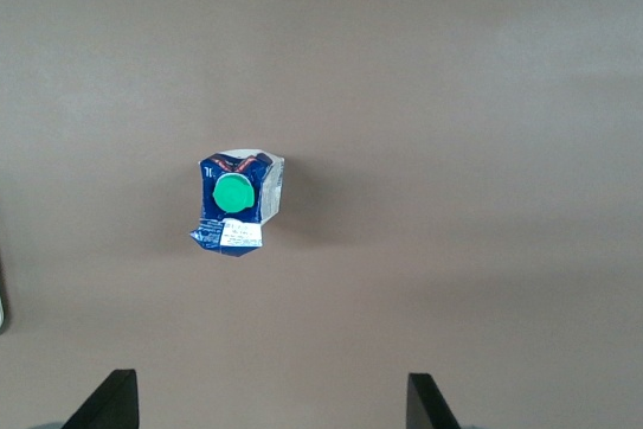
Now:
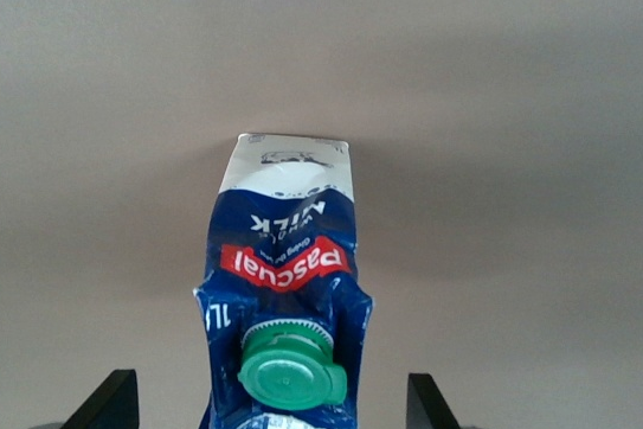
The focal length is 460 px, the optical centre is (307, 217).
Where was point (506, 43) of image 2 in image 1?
[364, 107]
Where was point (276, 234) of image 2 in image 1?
[236, 166]
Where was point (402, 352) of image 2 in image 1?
[323, 300]
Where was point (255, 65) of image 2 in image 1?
[236, 116]
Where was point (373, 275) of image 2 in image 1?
[302, 242]
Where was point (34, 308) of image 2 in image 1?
[91, 262]
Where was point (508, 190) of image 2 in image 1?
[376, 188]
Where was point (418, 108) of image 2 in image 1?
[322, 140]
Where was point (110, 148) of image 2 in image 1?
[154, 159]
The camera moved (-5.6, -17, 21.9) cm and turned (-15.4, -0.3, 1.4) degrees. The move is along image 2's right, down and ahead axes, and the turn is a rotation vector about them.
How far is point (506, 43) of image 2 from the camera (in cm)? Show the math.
In image 1: (364, 107)
Lens distortion: small
Without the rotation = (364, 107) rotated by (15.4, 0.3, -1.4) degrees = (368, -38)
Parallax in x = 368 - 506 = -138 px
Pixels from centre = 368 - 307 = 61 px
Depth = (focal length × move right - pixels from centre × move ahead) / parallax = (460 × (-5.6) - 61 × 21.9) / (-138) = (-2576 - 1335.9) / (-138) = -3911.9 / (-138) = 28.3 cm
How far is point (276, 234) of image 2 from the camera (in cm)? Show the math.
In image 1: (236, 166)
Lens distortion: small
Without the rotation = (236, 166) rotated by (15.4, 0.3, -1.4) degrees = (231, 36)
Parallax in y = 36 - 234 = -198 px
Pixels from centre = 36 - 217 = -181 px
Depth = (focal length × move down - pixels from centre × move ahead) / parallax = (460 × (-17) - (-181) × 21.9) / (-198) = (-7820 - (-3963.9)) / (-198) = -3856.1 / (-198) = 19.5 cm
